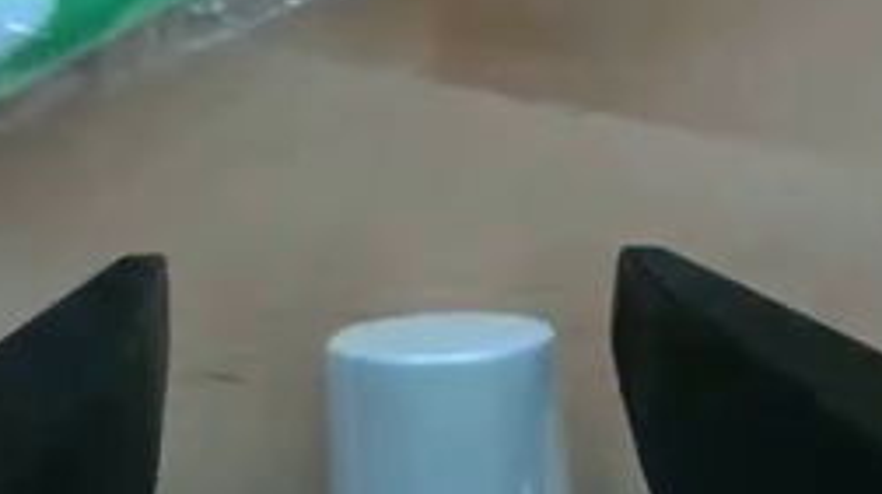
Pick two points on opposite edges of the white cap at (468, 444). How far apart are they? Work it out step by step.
Physical size ≈ 2.2 cm
Edges: (334, 453), (561, 439)
Apparent size = sqrt((561 - 334)^2 + (453 - 439)^2) = 227 px
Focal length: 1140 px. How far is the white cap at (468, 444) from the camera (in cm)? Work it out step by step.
Depth = focal length * physical size / apparent size = 1140 * 2.2 / 227 = 11.0 cm
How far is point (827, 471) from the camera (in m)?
0.076
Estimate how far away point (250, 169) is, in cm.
12.7
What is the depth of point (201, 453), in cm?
12.6
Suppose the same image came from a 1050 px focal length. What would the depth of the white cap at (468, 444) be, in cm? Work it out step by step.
Depth = focal length * physical size / apparent size = 1050 * 2.2 / 227 = 10.2 cm
